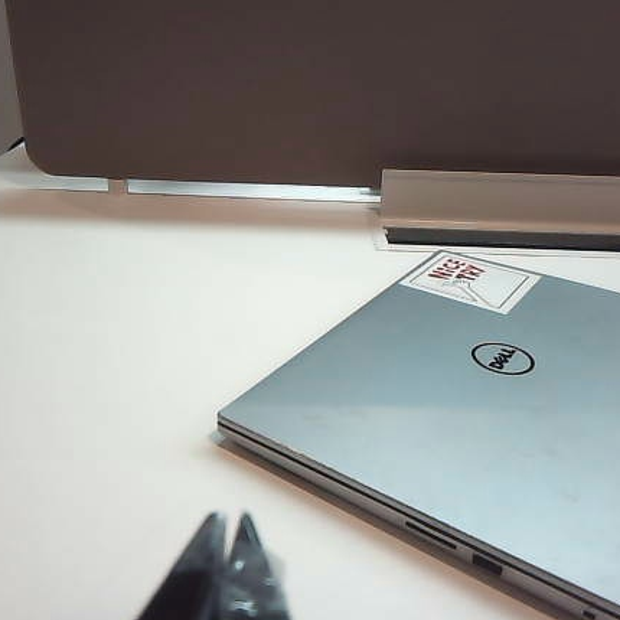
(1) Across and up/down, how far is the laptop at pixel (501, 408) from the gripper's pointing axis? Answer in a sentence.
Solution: It's 13.1 cm to the right and 17.9 cm down.
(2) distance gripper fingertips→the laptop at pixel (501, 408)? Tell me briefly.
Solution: Looks like 32.7 cm.
